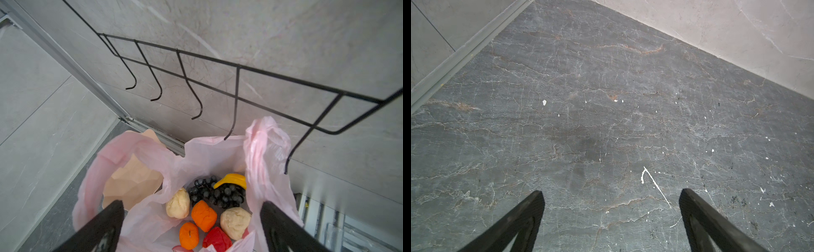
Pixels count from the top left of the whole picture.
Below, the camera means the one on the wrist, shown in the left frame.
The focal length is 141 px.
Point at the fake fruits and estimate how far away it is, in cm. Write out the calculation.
Position in the image: (206, 209)
Edge pixels: (196, 224), (211, 208)
Apparent span = sqrt((211 - 196)^2 + (224 - 208)^2) = 22 px
Actual span: about 5.3 cm
Distance from the camera = focal length * actual span / apparent span = 141 * 5.3 / 22 = 34.0 cm
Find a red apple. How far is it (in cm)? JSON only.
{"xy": [217, 240], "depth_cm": 33.5}
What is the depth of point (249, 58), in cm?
15.1
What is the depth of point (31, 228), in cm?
50.1
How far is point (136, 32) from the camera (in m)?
0.210
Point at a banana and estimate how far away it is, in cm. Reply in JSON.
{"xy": [231, 179], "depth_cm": 37.8}
